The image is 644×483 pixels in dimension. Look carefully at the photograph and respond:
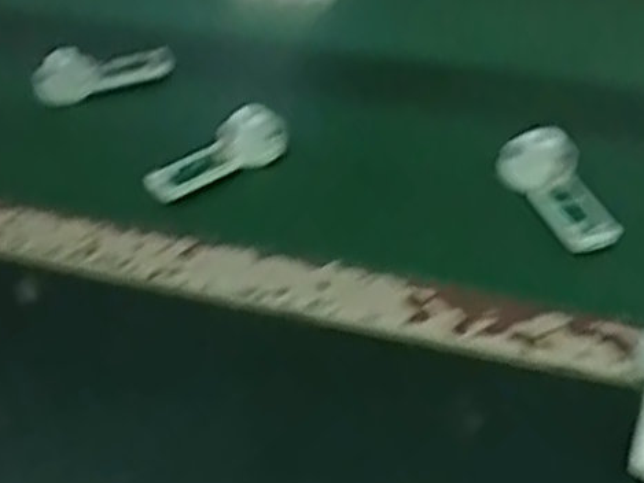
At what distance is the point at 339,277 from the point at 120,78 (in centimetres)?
25.7

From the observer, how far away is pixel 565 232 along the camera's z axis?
52.6cm

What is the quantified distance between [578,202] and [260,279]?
0.18m

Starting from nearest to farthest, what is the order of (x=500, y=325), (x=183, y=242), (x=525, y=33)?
1. (x=500, y=325)
2. (x=183, y=242)
3. (x=525, y=33)

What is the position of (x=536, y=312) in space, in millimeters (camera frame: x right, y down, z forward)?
(109, 36, 476)

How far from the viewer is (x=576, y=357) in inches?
17.94

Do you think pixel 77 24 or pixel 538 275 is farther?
pixel 77 24

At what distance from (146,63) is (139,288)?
0.684ft

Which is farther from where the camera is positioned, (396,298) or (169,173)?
(169,173)

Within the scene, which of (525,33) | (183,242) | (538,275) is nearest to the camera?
(183,242)

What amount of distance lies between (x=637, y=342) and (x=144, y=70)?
38.0cm

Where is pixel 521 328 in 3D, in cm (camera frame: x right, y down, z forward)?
(9.9, 4.4, 46.7)

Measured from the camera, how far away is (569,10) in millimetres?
798

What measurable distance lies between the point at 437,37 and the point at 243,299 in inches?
17.75

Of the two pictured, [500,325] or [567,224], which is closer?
[500,325]

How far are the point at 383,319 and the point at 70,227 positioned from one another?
19.8 cm

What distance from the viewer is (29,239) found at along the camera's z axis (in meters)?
0.52

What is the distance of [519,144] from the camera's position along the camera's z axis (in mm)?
557

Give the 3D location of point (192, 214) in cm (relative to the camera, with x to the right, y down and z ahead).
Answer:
(-8.1, -1.7, 57.6)

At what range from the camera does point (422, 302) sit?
0.48 metres

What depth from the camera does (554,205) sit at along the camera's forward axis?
0.54m

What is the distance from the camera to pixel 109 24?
0.92m

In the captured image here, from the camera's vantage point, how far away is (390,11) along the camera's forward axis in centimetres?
85.3
